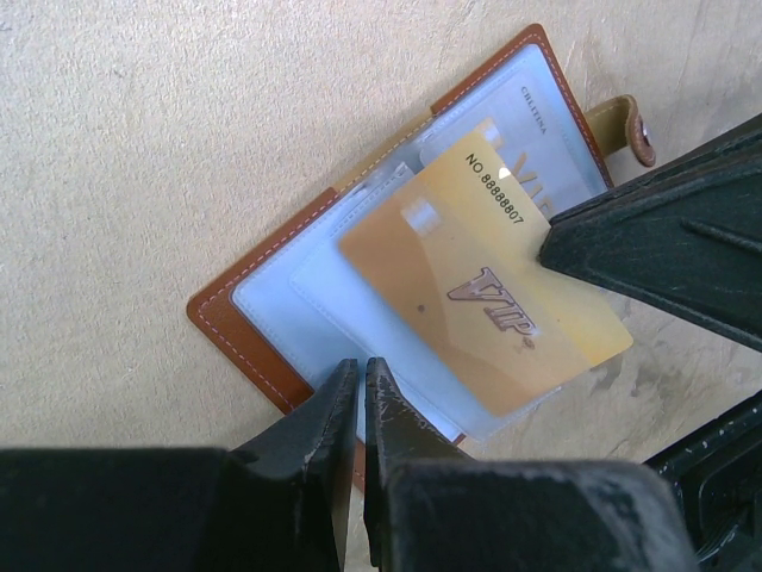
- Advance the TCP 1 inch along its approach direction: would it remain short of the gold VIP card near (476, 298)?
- no
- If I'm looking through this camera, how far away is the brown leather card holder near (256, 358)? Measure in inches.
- That's 5.6 inches.
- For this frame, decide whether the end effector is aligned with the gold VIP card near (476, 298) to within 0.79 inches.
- no
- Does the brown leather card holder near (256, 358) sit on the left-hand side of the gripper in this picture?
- yes
